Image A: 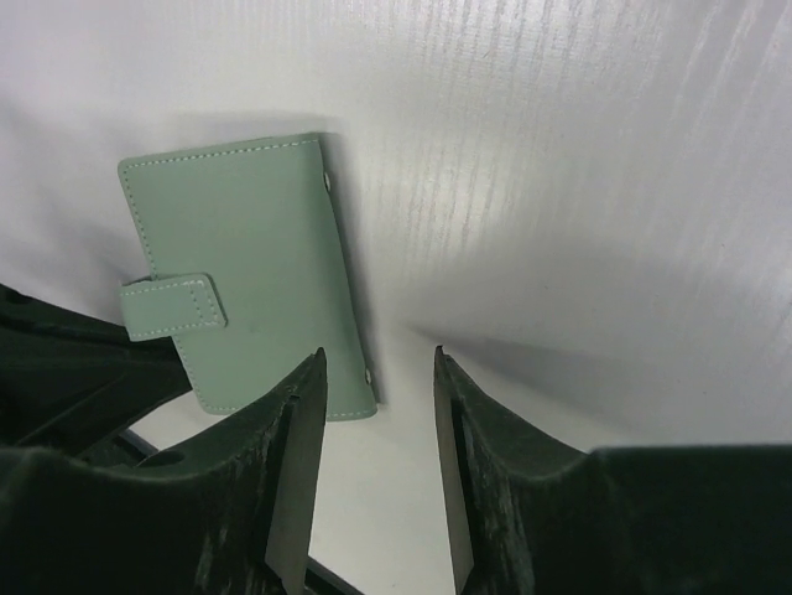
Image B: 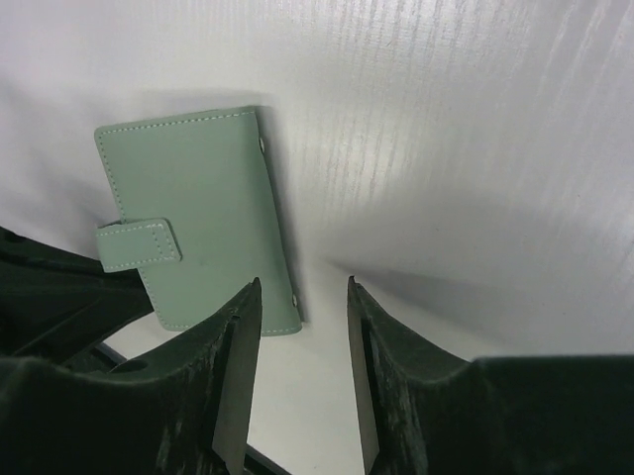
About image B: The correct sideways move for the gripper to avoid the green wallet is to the right.
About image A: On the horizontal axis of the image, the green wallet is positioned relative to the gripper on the left.
